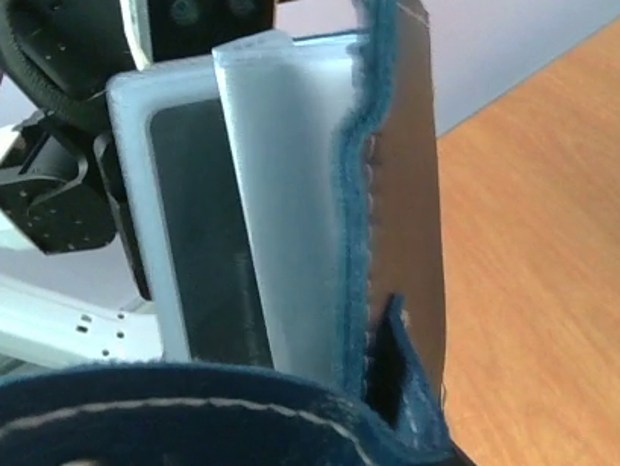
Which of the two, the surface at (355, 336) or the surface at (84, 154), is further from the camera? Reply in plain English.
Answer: The more distant is the surface at (84, 154).
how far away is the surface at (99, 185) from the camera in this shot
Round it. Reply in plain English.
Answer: That's 29 cm.
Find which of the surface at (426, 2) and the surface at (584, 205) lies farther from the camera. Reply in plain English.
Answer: The farther one is the surface at (426, 2).
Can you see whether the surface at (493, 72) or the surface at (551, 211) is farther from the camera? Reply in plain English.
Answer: The farther one is the surface at (493, 72).
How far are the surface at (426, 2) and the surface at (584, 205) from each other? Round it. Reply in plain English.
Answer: ~32 cm
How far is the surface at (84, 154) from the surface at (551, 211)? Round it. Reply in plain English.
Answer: About 44 cm.
